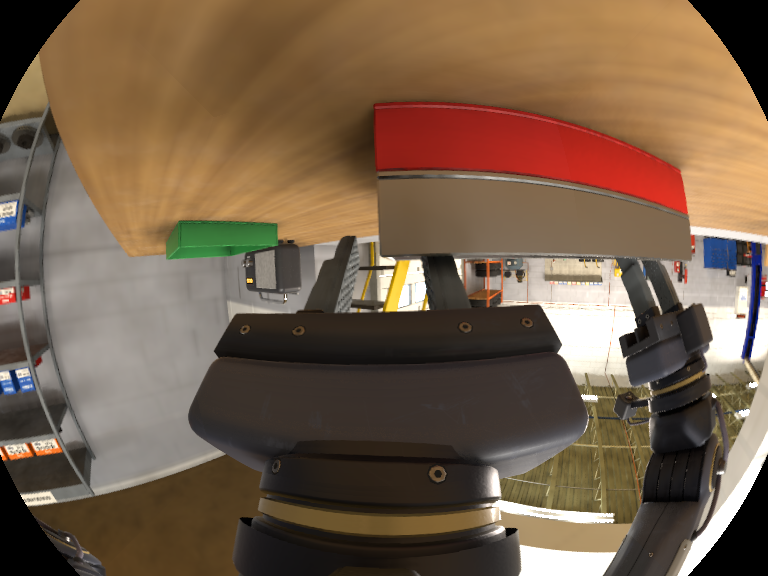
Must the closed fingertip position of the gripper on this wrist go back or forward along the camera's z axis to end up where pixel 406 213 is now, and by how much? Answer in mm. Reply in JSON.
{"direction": "back", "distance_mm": 55}

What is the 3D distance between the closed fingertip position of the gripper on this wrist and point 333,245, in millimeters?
847

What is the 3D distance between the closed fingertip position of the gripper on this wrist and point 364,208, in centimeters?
21.7

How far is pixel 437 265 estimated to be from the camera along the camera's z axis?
0.396 feet

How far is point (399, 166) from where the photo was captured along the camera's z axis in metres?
0.105

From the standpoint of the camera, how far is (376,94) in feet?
0.314

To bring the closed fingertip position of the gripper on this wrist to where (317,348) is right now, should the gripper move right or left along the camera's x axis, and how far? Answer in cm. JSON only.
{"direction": "left", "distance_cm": 2.2}

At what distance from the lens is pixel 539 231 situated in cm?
10.3

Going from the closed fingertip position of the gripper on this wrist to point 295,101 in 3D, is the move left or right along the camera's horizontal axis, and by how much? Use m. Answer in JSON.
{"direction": "left", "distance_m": 0.047}

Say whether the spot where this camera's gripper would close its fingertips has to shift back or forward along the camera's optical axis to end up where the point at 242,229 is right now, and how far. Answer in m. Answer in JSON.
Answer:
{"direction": "forward", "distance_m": 0.198}

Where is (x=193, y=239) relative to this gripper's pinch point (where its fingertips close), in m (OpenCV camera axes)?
(-0.284, -0.045, 0.131)

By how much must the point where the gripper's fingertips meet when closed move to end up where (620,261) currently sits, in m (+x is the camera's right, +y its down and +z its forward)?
(0.226, 0.001, 0.006)

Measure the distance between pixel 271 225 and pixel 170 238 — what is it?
0.698 feet

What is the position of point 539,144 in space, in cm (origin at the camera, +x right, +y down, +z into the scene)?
(8.1, -7.5, 9.9)

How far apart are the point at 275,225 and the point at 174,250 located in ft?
0.614

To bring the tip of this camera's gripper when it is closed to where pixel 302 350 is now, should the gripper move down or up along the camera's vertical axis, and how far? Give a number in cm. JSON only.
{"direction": "down", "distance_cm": 4.4}

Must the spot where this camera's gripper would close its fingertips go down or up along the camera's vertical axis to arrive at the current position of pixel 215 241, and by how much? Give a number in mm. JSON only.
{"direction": "up", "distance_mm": 45}

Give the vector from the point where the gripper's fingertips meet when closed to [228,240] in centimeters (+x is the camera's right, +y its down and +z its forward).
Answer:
(-24.9, -4.8, 17.9)

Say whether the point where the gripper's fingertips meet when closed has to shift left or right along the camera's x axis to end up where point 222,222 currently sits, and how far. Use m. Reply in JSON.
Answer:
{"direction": "left", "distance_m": 0.256}

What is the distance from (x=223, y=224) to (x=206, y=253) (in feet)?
0.850
